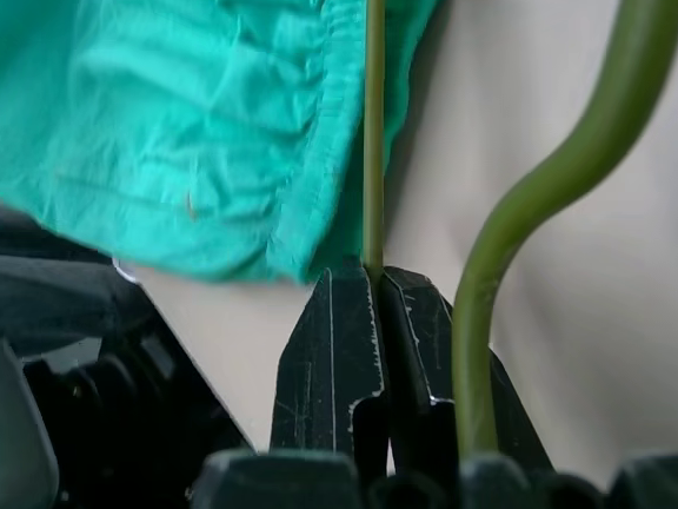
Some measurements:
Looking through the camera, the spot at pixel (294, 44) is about 0.13 metres away.
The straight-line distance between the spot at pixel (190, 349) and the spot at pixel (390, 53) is 0.15 metres.
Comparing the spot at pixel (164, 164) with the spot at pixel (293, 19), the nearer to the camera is the spot at pixel (293, 19).
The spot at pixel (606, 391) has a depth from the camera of 0.11 metres.
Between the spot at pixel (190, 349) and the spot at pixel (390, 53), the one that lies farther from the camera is the spot at pixel (190, 349).
